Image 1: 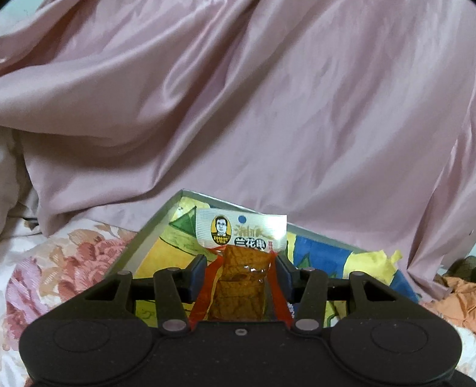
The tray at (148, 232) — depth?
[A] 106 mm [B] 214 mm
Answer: [B]
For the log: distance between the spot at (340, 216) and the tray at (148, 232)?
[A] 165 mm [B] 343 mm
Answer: [B]
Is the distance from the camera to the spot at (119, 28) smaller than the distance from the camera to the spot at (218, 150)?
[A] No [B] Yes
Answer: [B]
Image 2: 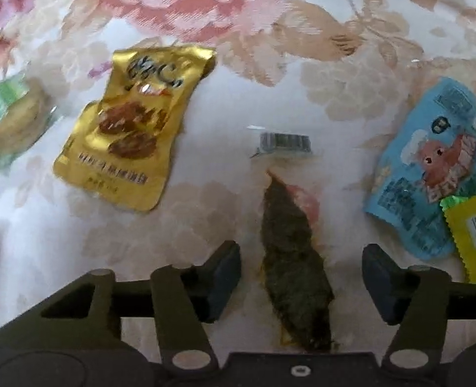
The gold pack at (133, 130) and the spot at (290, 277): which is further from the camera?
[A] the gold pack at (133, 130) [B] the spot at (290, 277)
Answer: [A]
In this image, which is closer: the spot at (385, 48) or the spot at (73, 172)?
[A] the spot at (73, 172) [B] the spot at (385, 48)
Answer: [A]
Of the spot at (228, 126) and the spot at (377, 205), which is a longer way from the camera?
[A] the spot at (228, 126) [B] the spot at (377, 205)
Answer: [A]
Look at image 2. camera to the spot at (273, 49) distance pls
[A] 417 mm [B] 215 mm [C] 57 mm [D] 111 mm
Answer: [B]
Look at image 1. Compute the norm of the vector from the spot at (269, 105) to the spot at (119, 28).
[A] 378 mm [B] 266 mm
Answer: [B]
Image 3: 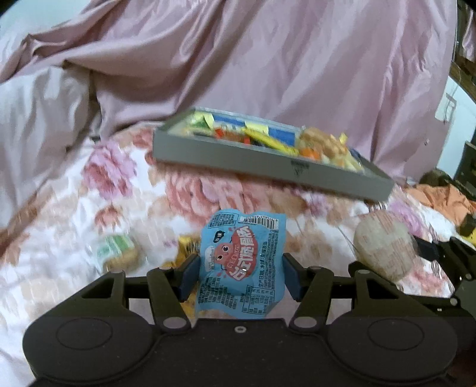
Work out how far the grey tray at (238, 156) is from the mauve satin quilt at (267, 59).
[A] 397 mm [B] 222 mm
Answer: [A]
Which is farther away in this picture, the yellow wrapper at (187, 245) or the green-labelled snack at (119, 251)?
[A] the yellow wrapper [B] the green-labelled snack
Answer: [A]
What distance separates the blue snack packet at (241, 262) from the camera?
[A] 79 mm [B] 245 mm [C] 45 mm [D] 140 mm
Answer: [D]
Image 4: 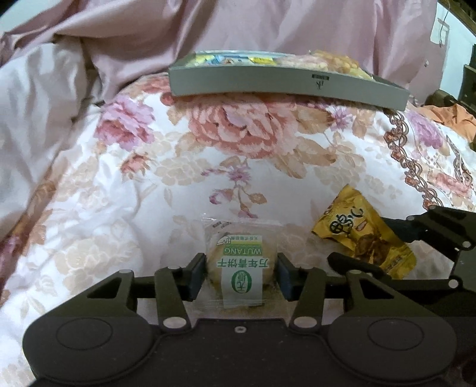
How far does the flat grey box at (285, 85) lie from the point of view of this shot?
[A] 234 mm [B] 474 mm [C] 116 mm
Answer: [A]
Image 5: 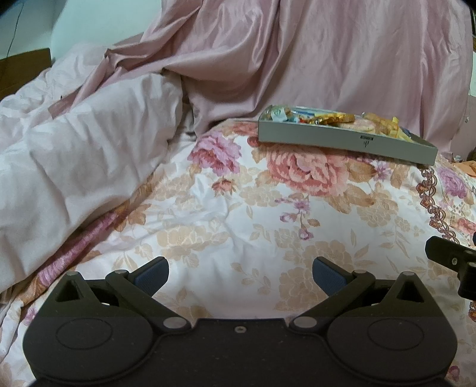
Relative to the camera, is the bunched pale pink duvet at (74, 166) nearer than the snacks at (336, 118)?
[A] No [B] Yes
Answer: [B]
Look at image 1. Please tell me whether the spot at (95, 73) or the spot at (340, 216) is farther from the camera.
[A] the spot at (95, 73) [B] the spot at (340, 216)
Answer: [B]
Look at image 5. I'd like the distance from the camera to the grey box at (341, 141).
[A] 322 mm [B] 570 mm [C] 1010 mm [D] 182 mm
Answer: [A]
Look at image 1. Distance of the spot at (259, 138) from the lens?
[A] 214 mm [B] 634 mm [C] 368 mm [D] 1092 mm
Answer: [C]
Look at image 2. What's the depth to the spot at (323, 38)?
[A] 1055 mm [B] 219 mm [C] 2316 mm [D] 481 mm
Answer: [B]
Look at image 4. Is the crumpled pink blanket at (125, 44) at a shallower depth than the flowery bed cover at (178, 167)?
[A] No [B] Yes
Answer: [A]
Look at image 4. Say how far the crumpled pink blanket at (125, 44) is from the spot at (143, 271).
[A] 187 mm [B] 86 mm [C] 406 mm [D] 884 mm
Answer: [C]
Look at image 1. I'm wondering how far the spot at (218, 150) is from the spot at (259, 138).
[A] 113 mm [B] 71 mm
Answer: [B]
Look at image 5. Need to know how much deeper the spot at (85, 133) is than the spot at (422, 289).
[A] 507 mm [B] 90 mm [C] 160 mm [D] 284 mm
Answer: [C]
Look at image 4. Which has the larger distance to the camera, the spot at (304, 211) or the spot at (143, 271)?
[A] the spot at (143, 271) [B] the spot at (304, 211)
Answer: [B]
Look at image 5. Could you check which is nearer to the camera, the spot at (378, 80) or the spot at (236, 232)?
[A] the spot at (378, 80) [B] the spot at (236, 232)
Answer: [B]
